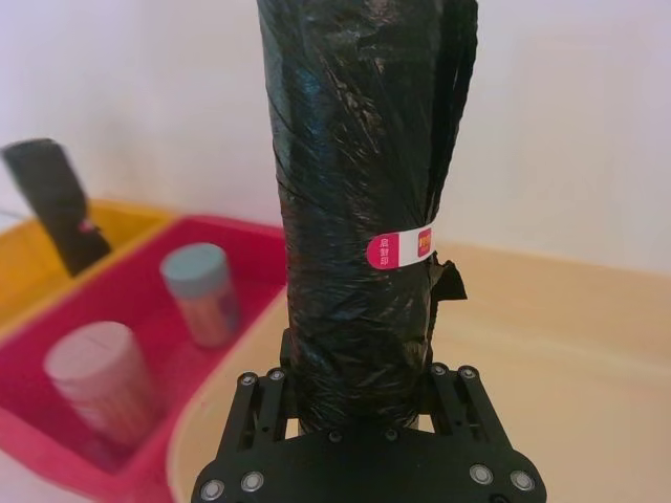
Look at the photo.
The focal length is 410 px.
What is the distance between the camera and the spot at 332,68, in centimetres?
Approximately 8.9 centimetres.

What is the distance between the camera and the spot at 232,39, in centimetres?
Approximately 35.4 centimetres.

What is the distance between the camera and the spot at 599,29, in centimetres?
Approximately 22.7 centimetres.

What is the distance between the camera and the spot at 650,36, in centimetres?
Approximately 21.8 centimetres.

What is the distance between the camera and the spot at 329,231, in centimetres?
Approximately 10.9 centimetres.

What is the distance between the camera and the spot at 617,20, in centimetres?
Approximately 22.1 centimetres.

